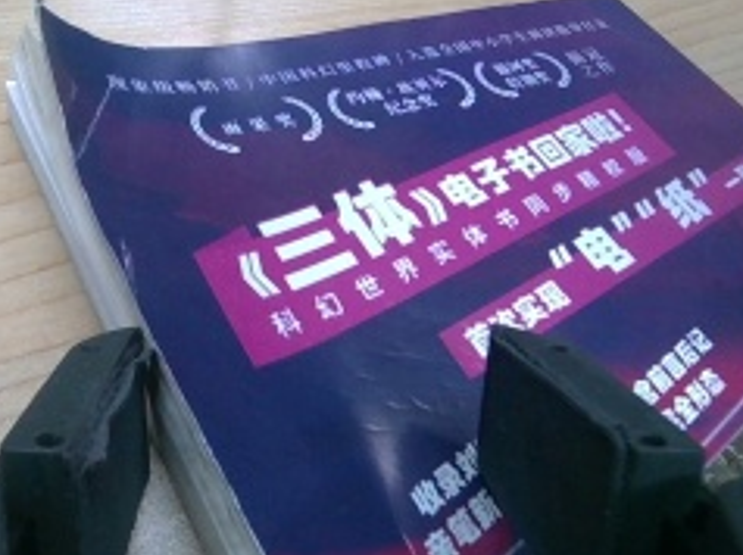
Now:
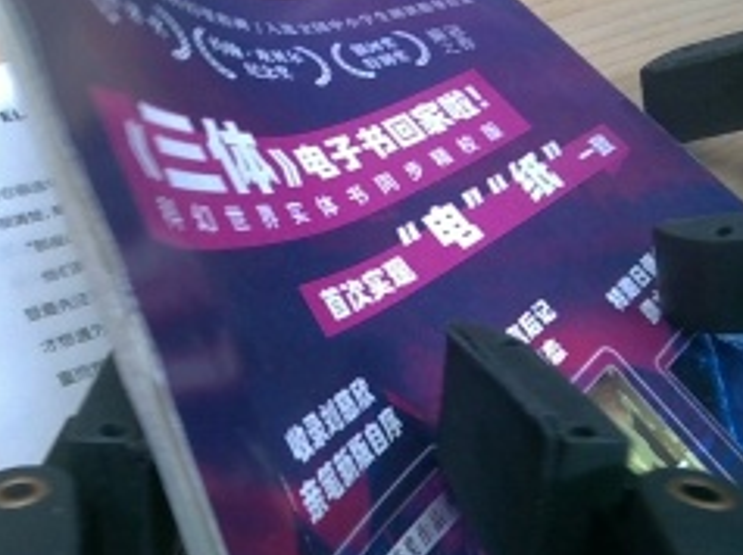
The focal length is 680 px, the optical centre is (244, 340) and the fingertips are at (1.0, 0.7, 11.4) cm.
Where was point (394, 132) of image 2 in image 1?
[541, 153]
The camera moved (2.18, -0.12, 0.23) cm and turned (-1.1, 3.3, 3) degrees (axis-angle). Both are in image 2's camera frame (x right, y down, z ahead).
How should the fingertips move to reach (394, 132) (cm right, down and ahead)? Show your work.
In image 1: (541, 153)
Lens distortion: small
Without the rotation = (541, 153) rotated by (1.1, -3.3, -3) degrees = (487, 129)
Parallax in x = 487 - 394 = 93 px
Pixels from centre = 487 - 244 = 243 px
Depth = (focal length * move right - pixels from centre * move ahead) / parallax = (680 * 2.18 - 243 * 0.23) / 93 = (1482.4 - 55.89) / 93 = 1426.51 / 93 = 15.3 cm
Right of the camera = (x - centre x) * depth / focal length = (394 - 244) * 15.3 / 680 = 3.4 cm
Down from the camera = (y - centre y) * depth / focal length = (132 - 340) * 15.3 / 680 = -4.7 cm
Offset = (right, down, depth) - fingertips = (3.4, -4.7, 15.3) - (1.0, 0.7, 11.4) = (2.4, -5.4, 3.9) cm
Between the fingers? no
